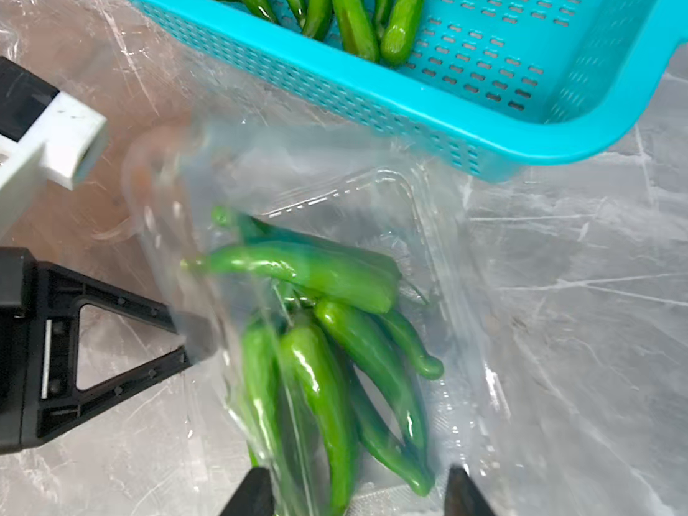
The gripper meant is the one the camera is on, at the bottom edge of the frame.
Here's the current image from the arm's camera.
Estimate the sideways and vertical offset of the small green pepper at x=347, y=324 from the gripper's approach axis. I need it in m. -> left by 0.006 m, then down by 0.022 m
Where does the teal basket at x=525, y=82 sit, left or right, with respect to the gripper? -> right
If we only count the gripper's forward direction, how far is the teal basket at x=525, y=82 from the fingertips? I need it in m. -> 0.218 m
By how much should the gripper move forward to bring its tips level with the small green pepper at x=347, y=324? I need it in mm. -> 92 mm
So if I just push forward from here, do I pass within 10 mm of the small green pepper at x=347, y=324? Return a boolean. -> false
